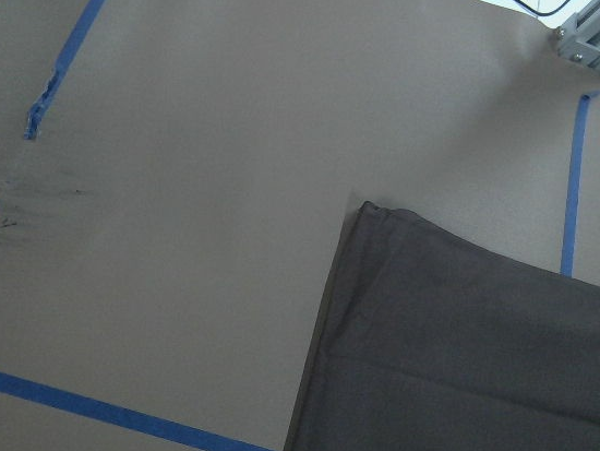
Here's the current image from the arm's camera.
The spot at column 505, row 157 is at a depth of 404 mm.
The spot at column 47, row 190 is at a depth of 327 mm.
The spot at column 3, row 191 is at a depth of 322 mm.
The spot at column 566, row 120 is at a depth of 427 mm.
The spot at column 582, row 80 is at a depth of 441 mm.
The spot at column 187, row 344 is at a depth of 316 mm.
